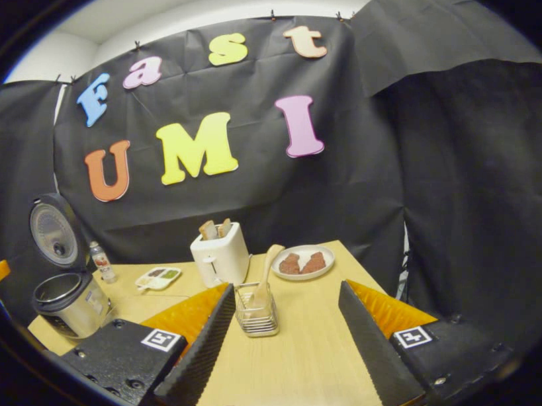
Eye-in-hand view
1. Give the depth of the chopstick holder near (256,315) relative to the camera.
35.0 cm
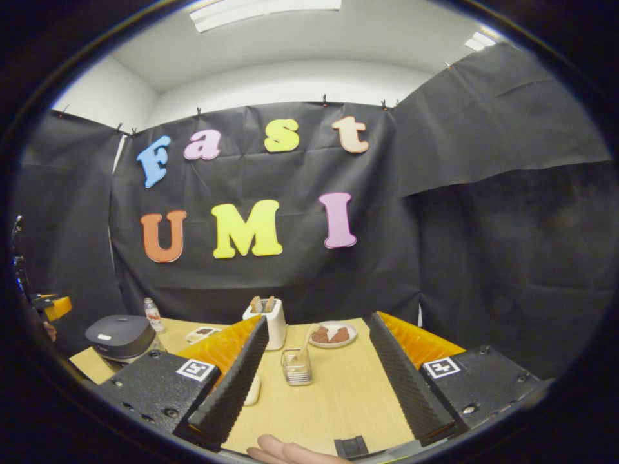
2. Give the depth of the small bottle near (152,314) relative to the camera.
61.6 cm
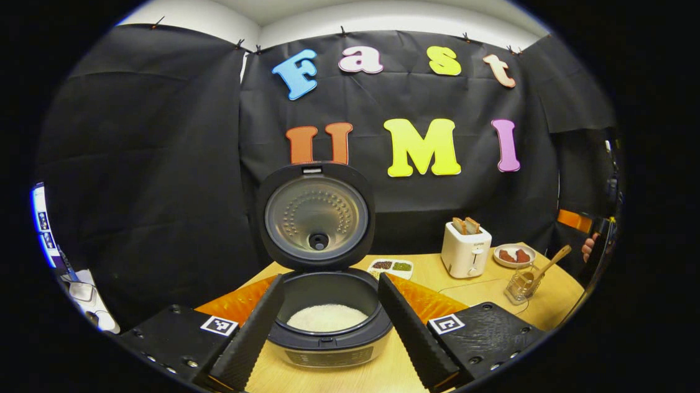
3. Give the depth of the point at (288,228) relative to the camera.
35.8 cm
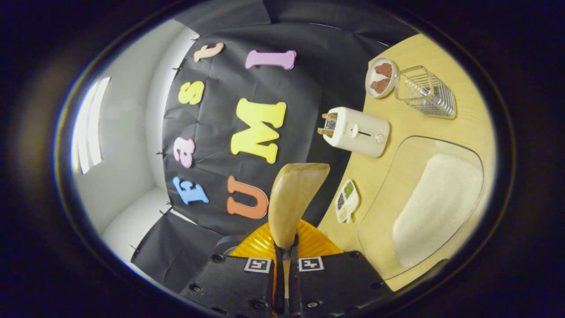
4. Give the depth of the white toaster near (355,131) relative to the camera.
32.0 cm
